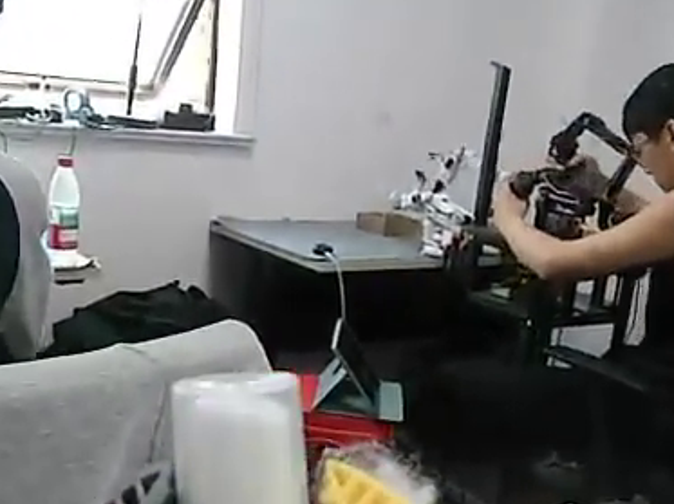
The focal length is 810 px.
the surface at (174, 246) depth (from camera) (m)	2.46
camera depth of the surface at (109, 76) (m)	2.26
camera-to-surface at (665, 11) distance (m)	2.85
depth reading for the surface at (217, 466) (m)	0.12
